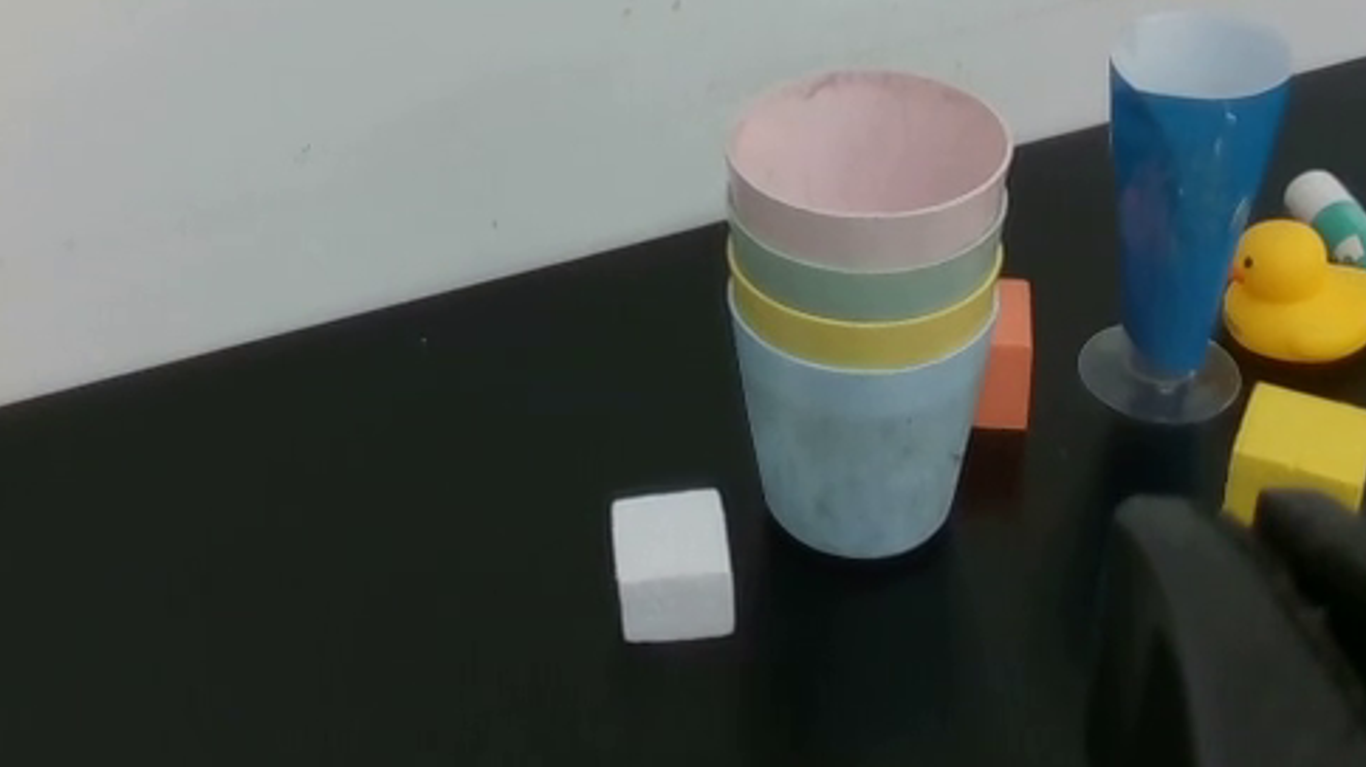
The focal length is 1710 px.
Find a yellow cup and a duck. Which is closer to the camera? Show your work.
Yellow cup: pixel (794, 334), depth ≈ 49.0 cm
Duck: pixel (1296, 308), depth ≈ 61.7 cm
Comparison: 49.0 < 61.7
Answer: yellow cup
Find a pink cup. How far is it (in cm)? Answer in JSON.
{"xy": [870, 173], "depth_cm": 52.3}
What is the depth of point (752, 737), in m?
0.493
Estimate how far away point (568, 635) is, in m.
0.534
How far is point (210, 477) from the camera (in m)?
0.612
